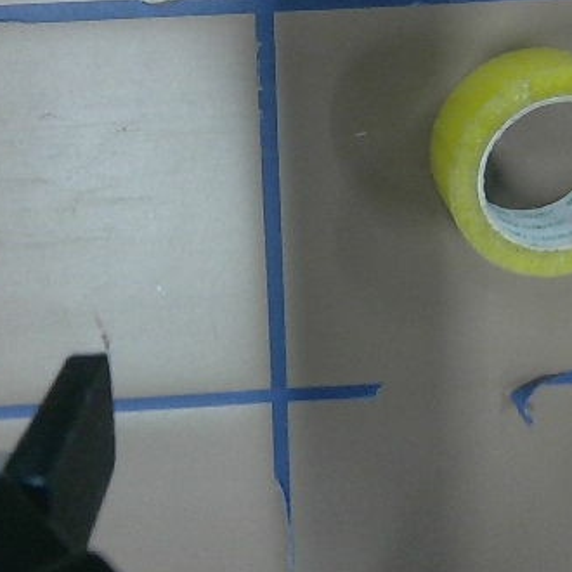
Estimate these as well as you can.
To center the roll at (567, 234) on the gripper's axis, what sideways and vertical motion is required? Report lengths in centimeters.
12.6 cm right and 5.0 cm down
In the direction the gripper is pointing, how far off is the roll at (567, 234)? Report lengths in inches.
around 10.5 in
